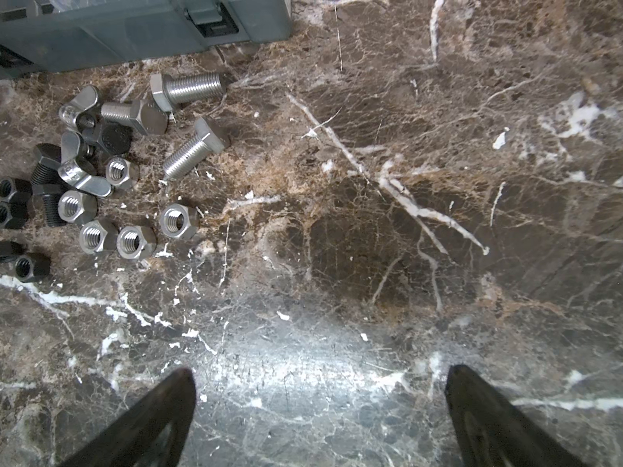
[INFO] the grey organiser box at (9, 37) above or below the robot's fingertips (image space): Above
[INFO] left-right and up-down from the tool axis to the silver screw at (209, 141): Left 7.9 cm / up 5.8 cm
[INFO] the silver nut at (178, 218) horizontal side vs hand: Left
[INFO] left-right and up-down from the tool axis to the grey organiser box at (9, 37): Left 23.0 cm / up 12.1 cm
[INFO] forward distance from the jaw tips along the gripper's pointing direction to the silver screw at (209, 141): 12.8 cm
